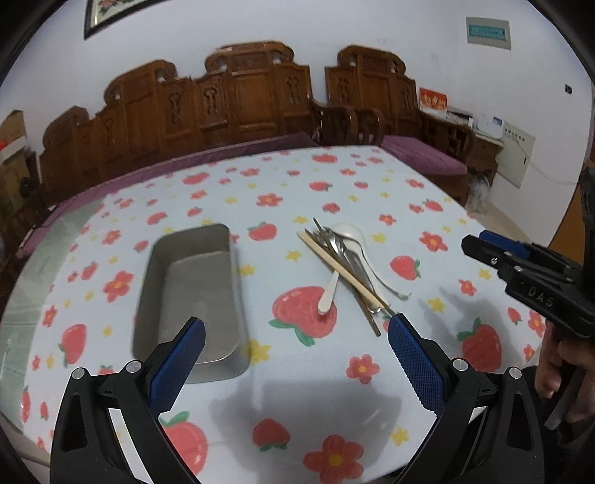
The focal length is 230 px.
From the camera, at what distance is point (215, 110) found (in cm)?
106.7

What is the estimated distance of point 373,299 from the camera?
259 mm

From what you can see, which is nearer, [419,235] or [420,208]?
[419,235]

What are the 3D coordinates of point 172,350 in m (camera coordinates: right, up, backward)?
(-0.051, -0.040, -0.078)

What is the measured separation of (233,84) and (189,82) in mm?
271

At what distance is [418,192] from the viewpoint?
497mm

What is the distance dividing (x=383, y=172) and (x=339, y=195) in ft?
0.66

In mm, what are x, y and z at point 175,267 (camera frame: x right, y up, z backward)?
(-194, -22, -328)

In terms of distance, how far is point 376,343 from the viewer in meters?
0.24

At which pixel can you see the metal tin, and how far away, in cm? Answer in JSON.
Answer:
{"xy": [190, 294], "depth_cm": 29.0}

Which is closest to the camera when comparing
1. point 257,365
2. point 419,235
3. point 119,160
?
point 257,365

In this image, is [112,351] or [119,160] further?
[119,160]

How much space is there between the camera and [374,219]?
1.340ft

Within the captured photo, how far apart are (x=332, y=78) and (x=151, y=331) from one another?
152.3 cm

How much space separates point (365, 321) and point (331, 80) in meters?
1.44

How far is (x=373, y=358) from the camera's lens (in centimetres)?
22.3

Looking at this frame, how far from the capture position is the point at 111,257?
13.87 inches

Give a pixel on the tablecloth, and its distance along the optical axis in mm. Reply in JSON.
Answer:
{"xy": [316, 387], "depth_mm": 204}

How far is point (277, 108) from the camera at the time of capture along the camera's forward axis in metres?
1.14
